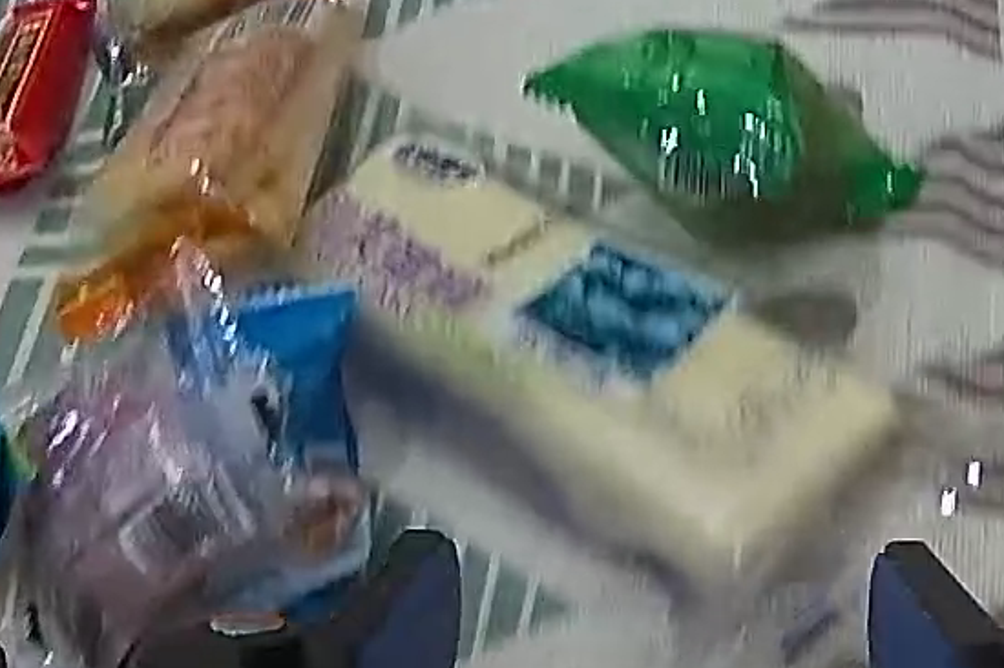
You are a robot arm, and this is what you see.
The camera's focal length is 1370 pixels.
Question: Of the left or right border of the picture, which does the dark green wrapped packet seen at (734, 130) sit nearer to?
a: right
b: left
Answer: a

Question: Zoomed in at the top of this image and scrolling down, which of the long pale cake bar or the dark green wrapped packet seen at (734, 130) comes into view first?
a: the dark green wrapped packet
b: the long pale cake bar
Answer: a

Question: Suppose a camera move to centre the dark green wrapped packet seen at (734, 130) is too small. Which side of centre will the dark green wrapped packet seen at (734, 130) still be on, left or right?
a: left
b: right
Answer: b

